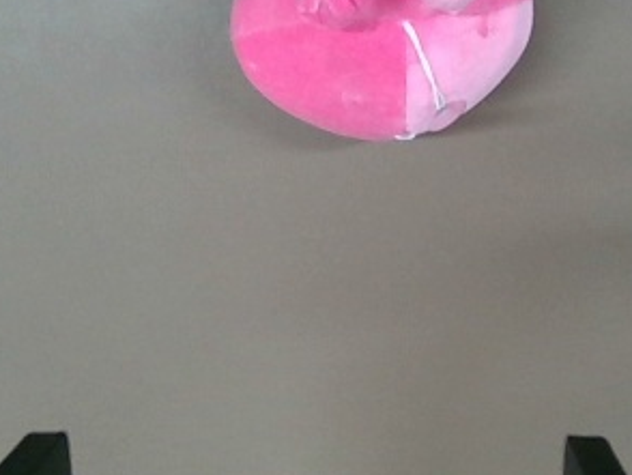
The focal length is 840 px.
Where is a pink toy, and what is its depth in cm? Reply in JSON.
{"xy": [381, 24], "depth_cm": 46.5}
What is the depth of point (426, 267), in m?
0.639
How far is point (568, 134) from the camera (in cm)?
61.9
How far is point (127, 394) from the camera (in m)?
0.664
